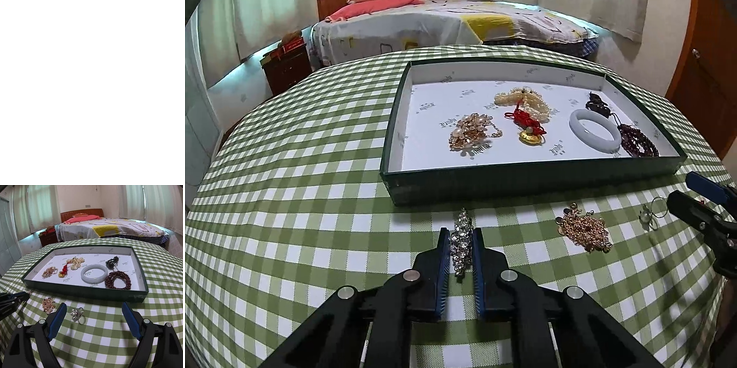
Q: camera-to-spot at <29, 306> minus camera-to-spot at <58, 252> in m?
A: -0.190m.
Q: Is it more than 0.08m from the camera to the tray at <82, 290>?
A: Yes.
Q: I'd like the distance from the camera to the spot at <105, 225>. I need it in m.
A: 0.564m.
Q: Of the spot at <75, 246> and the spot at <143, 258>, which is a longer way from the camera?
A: The spot at <75, 246>.
